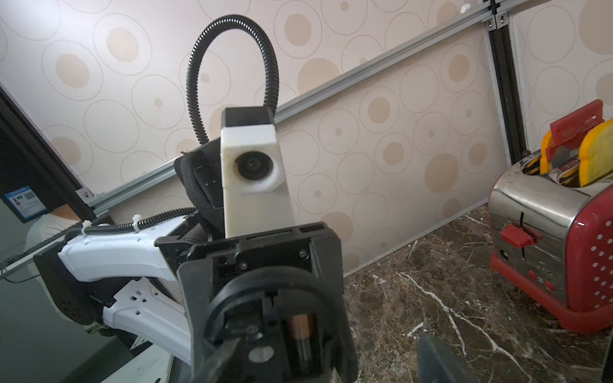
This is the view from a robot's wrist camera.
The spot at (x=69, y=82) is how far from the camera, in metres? Roughly 0.588m.
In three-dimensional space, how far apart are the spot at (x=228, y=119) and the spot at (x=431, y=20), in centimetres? My estimate is 65.1cm.
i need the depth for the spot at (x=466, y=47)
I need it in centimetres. About 62.9cm from the camera.
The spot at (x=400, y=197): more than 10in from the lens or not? yes
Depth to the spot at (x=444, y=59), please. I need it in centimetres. It's 63.3cm away.
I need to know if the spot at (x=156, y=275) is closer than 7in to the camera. no
